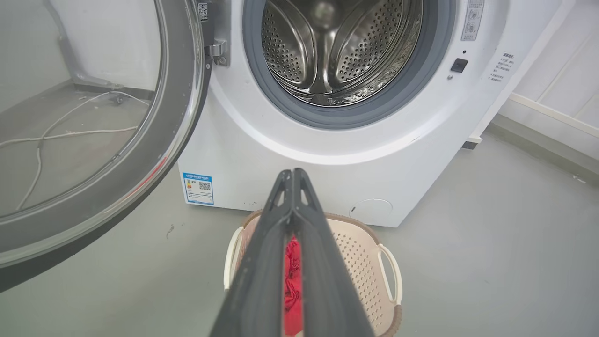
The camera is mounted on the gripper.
<question>Can you tell how far point (65,210) is from the camera? Measure in inches. Just the number.</question>
<answer>9.1</answer>
<question>Would point (103,225) be more than 5in from the camera in this shot?</question>
<answer>yes</answer>
<question>Does point (539,80) or point (317,140) sit farther from the camera?</question>
<answer>point (539,80)</answer>
<question>Give me the range from the camera to point (264,128). Measure in inches. Just the number.</question>
<answer>19.1</answer>
<question>So is point (439,255) further from the camera than 10in, would you say?</question>
<answer>yes</answer>
<question>Camera-to-point (222,124) range? Measure in inches. Just the number.</question>
<answer>18.1</answer>
